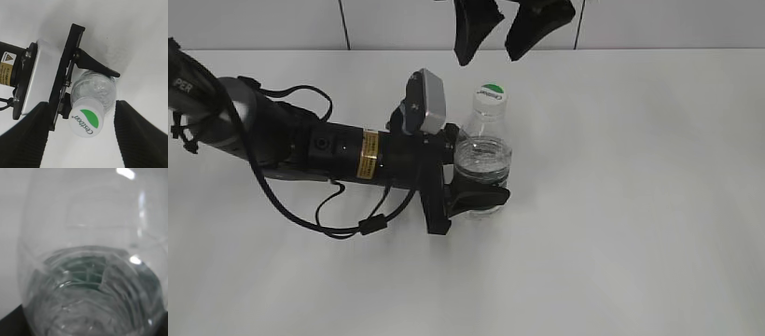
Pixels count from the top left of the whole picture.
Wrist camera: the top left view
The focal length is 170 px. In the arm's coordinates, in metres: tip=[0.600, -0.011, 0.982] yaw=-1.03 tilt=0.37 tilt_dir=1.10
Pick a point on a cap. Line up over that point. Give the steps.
Cap: at (87, 121)
Spot straight below the gripper: (90, 99)
Error right in the image ≈ -0.002 m
Error up in the image ≈ -0.019 m
Image right, in the arm's axes = (cos(yaw), sin(yaw)) = (cos(-1.03), sin(-1.03)) = (0.515, -0.857)
Image up, in the arm's axes = (-sin(yaw), cos(yaw)) = (0.857, 0.515)
Move = error right × image right + error up × image up = -0.002 × (0.515, -0.857) + (-0.019) × (0.857, 0.515) = (-0.017, -0.008) m
Goal = tip + move = (0.600, -0.011) + (-0.017, -0.008) = (0.583, -0.019) m
Distance to move = √((-0.017)² + (-0.008)²) = 0.019 m
Already lined up (within 0.02 m)? 0.019 < 0.02, so yes
